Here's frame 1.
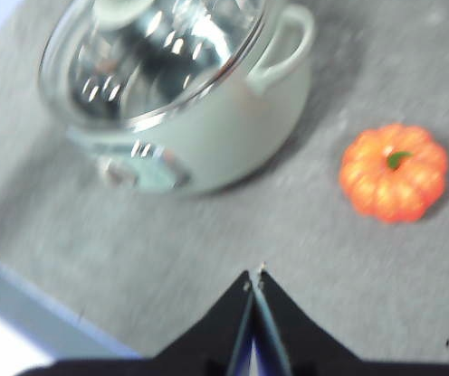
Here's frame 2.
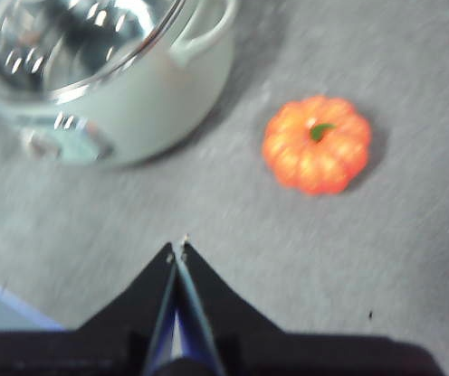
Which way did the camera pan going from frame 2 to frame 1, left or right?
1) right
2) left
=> 2) left
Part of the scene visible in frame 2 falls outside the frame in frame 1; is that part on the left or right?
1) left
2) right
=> 2) right
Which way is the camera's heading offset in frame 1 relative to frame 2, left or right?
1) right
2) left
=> 2) left
